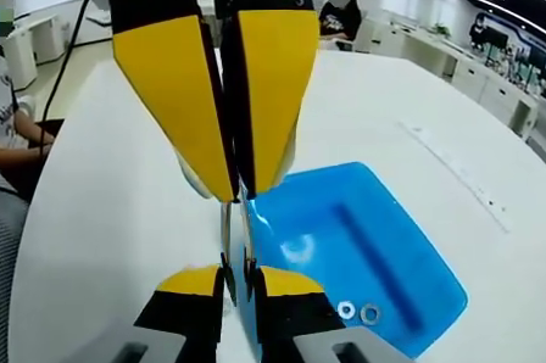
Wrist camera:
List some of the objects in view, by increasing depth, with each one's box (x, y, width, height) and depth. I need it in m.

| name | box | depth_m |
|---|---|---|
| metal washer | [338, 301, 18, 19] | 0.158 |
| blue plastic tray | [250, 163, 217, 195] | 0.224 |
| white cabinet | [370, 26, 36, 31] | 2.532 |
| white cabinet | [27, 16, 38, 49] | 2.764 |

